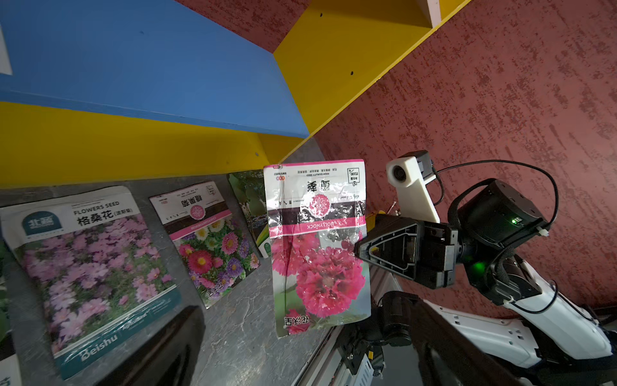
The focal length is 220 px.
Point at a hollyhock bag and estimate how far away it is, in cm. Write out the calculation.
Location: (316, 193)
Opposite edges: (313, 163), (326, 326)
Span in pixels = √((326 − 313)² + (326 − 163)²) = 164 px
Real span ≈ 16.3 cm
Depth = focal length × real span / span in pixels = 220 × 16.3 / 164 = 21.9 cm
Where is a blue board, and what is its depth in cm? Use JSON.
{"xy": [129, 58], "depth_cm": 22.6}
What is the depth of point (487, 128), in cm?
57.5
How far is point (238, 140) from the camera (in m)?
0.483
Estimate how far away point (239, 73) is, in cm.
36.0
